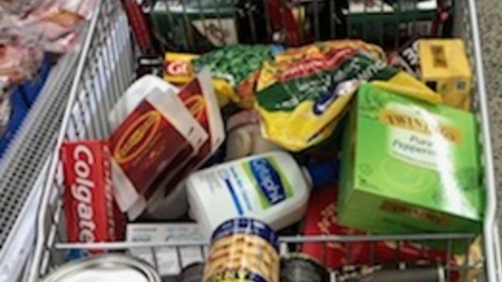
The white plastic bottle is roughly 0.07 m across.
The white plastic bottle has a depth from the camera of 1.28 m.
As the crow flies, the white plastic bottle @ (254,190) to the twinings tea box @ (410,166) is 0.18 m.
Side to side, the width of the twinings tea box @ (410,166) is about 0.15 m.
The plastic food packet @ (312,89) appears at a camera distance of 1.33 m.
